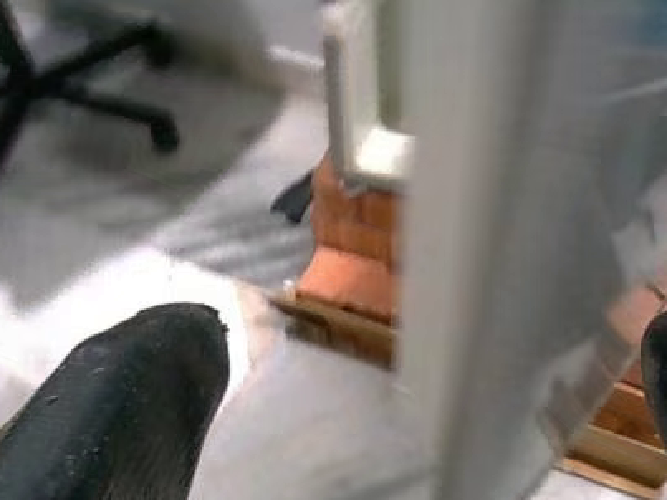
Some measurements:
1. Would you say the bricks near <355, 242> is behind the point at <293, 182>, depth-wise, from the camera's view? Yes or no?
no
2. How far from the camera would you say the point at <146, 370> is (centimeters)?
7.7
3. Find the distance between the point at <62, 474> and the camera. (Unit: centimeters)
6.1
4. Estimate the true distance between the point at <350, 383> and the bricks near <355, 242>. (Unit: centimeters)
20.4
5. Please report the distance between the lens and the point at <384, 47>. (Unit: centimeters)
83.9
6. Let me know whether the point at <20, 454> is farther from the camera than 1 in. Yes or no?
yes
